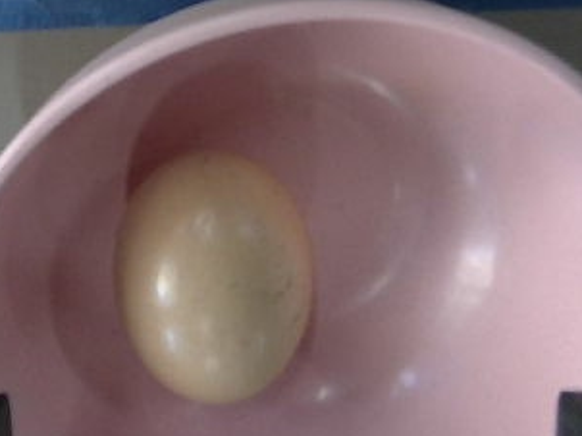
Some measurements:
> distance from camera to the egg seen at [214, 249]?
About 0.180 m
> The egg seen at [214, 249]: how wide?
About 0.040 m
